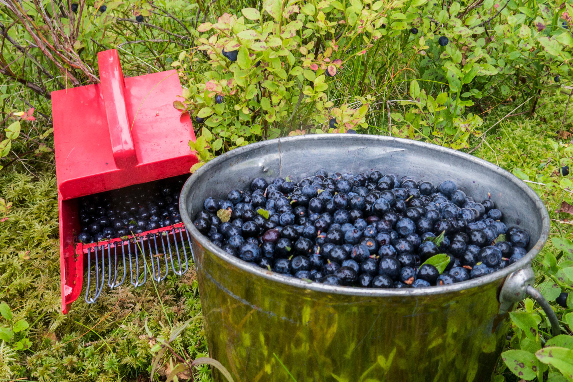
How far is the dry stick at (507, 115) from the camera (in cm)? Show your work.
Edge pixels: (468, 153), (529, 97)
True size ≈ 10.0 cm
Apparent size = √((529 - 468)² + (153 - 97)²) = 83 px
Focal length ≈ 660 px
Distance = focal length × true size / apparent size = 660 × 10.0 / 83 = 79.5 cm
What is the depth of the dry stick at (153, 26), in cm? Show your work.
Edge pixels: (118, 17), (188, 37)
True size ≈ 8.0 cm
Apparent size = √((188 - 118)² + (37 - 17)²) = 73 px
Distance = focal length × true size / apparent size = 660 × 8.0 / 73 = 72.3 cm
